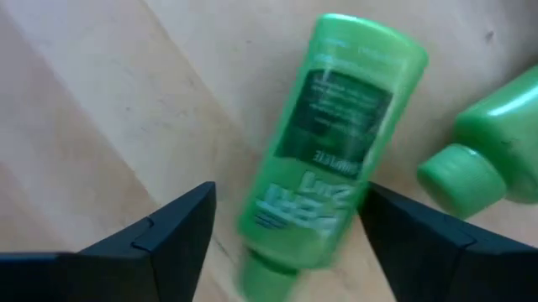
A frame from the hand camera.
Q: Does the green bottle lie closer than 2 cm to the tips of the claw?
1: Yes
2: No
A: 2
